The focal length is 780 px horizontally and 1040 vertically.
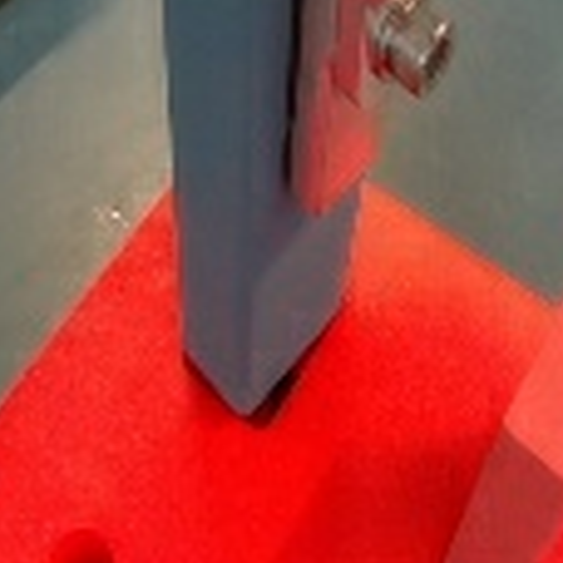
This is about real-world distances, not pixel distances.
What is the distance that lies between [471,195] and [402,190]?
26 millimetres

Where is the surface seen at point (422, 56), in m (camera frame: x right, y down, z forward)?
(0.019, -0.023, 0.108)

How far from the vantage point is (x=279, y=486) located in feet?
0.59

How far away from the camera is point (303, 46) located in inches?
4.86

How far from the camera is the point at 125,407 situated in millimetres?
188

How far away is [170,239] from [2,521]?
0.07 meters

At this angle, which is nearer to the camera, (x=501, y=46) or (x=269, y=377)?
(x=269, y=377)

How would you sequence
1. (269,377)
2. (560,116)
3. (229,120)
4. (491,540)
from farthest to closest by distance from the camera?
(560,116) > (269,377) > (491,540) > (229,120)

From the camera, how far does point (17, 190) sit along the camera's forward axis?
11.13 inches

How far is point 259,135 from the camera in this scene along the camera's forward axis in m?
0.13

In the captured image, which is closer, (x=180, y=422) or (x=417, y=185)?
(x=180, y=422)

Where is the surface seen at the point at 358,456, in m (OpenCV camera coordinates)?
(0.018, 0.031, 0.185)

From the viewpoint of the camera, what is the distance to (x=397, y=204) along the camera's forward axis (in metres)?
0.22

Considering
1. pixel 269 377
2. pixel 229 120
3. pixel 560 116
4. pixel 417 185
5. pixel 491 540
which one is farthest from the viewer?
pixel 560 116

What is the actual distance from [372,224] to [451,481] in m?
0.06

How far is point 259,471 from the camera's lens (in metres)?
0.18

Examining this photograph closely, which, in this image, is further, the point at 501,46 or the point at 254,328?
the point at 501,46

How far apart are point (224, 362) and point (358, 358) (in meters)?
0.04

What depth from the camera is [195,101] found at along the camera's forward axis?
0.14m

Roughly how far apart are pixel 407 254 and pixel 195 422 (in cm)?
6.8

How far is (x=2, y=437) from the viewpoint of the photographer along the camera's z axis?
183mm

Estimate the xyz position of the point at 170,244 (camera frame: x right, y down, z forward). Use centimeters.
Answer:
(-3.0, -0.8, 21.1)

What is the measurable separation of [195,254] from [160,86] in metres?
0.16
